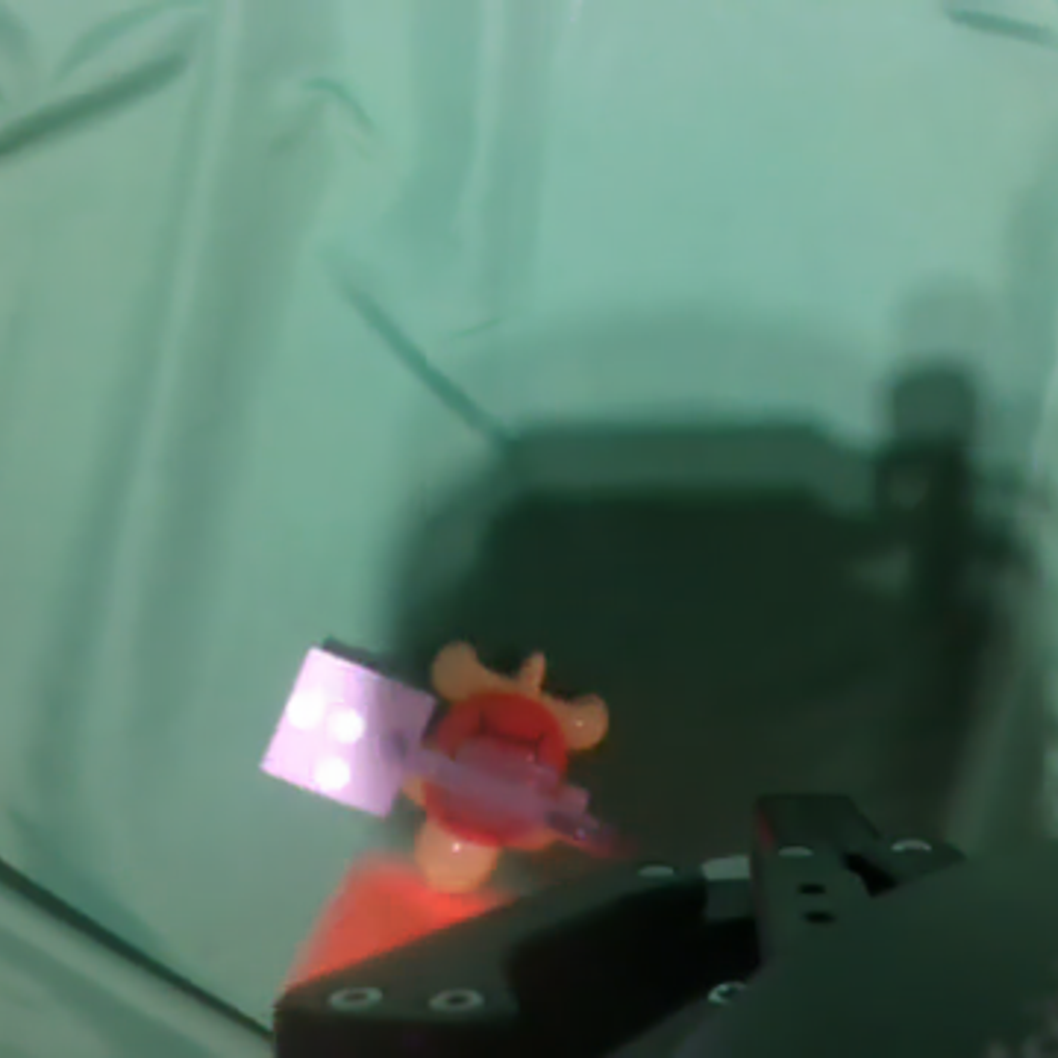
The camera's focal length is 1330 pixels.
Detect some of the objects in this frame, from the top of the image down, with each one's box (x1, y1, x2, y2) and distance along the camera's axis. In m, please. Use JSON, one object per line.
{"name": "red and orange toy", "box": [406, 644, 608, 893], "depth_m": 0.416}
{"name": "purple plastic block", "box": [262, 649, 438, 817], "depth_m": 0.423}

